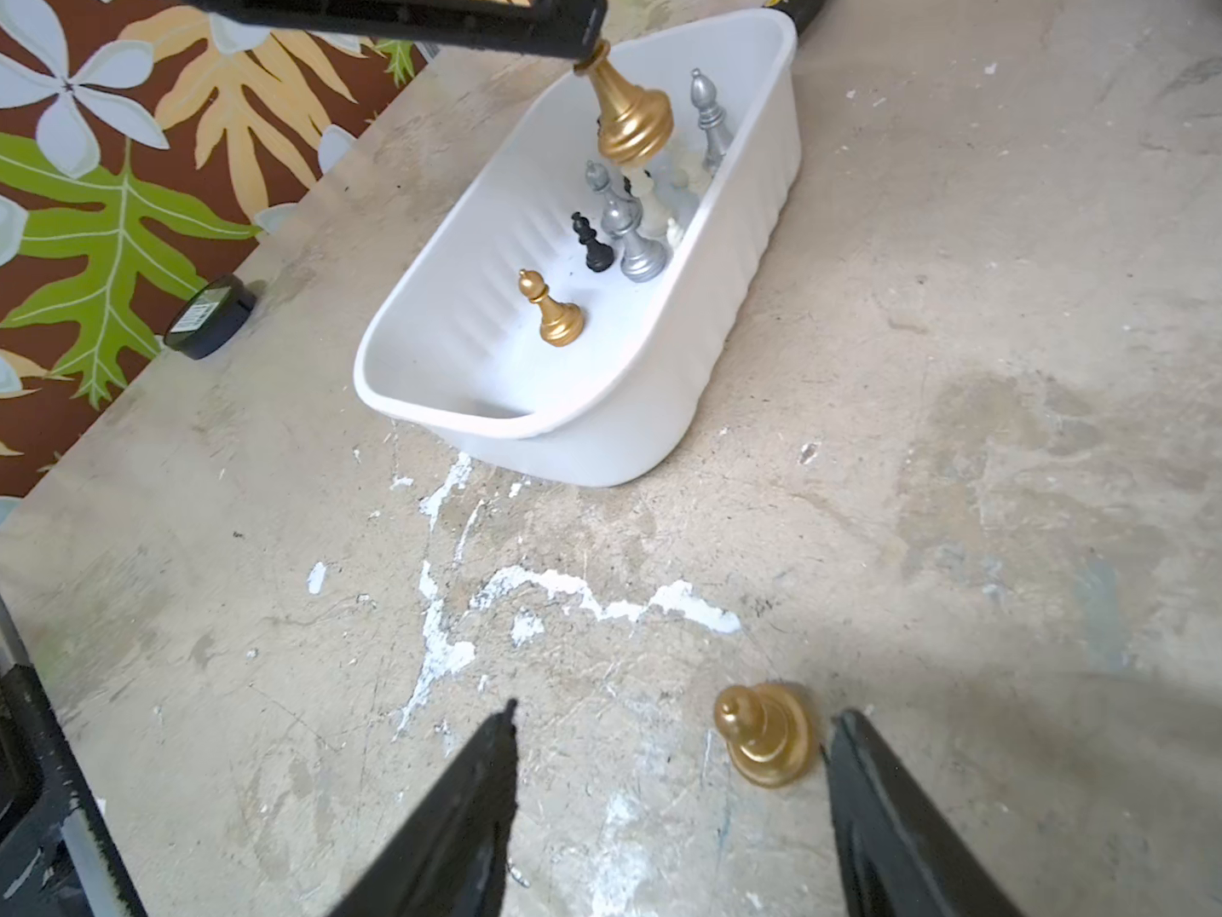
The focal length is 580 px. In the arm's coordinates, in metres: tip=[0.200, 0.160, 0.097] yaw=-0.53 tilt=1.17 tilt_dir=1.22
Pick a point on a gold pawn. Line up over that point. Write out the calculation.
Gold pawn: at (767, 735)
Where the gripper would land: (801, 812)
Error right in the picture ≈ -0.003 m
Error up in the picture ≈ 0.015 m
Picture right, in the arm's axes = (cos(yaw), sin(yaw)) = (cos(-0.53), sin(-0.53)) = (0.863, -0.506)
Picture up, in the arm's axes = (-sin(yaw), cos(yaw)) = (0.506, 0.863)
Move = error right × picture right + error up × picture up = -0.003 × (0.863, -0.506) + 0.015 × (0.506, 0.863) = (0.005, 0.014) m
Goal = tip + move = (0.200, 0.160) + (0.005, 0.014) = (0.205, 0.174) m
Distance to move = √(0.005² + 0.014²) = 0.015 m
Lined up to begin with (within 0.02 m)? 0.015 < 0.02, so yes
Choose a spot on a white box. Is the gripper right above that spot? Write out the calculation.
White box: at (652, 402)
Where the gripper would land: (801, 812)
Error right in the picture ≈ -0.030 m
Error up in the picture ≈ 0.119 m
Picture right, in the arm's axes = (cos(yaw), sin(yaw)) = (cos(-0.53), sin(-0.53)) = (0.863, -0.506)
Picture up, in the arm's axes = (-sin(yaw), cos(yaw)) = (0.506, 0.863)
Move = error right × picture right + error up × picture up = -0.030 × (0.863, -0.506) + 0.119 × (0.506, 0.863) = (0.034, 0.118) m
Goal = tip + move = (0.200, 0.160) + (0.034, 0.118) = (0.234, 0.278) m
Distance to move = √(0.034² + 0.118²) = 0.123 m
Lined up (within 0.02 m)? 0.123 ≥ 0.02, so no
